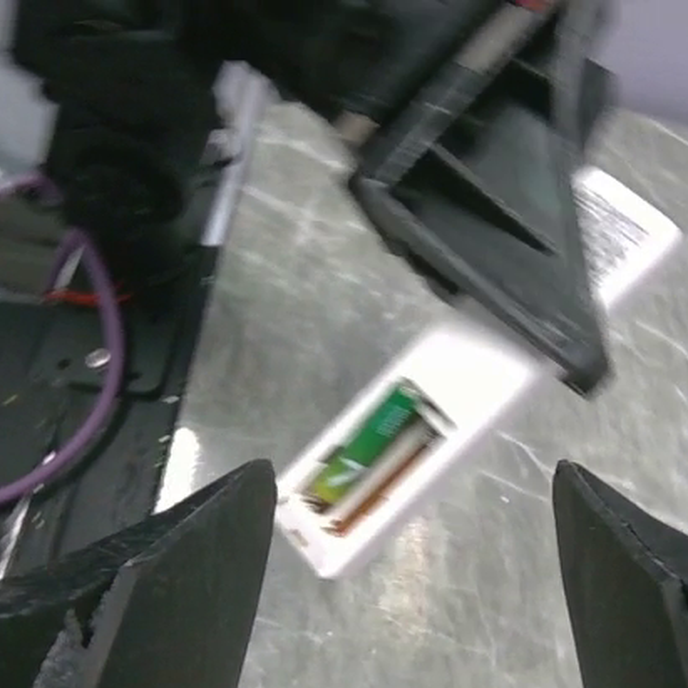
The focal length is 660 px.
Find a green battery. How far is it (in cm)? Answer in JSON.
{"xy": [349, 464], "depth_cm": 20.0}
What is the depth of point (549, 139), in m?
0.196
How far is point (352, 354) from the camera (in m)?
0.436
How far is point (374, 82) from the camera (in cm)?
20.0
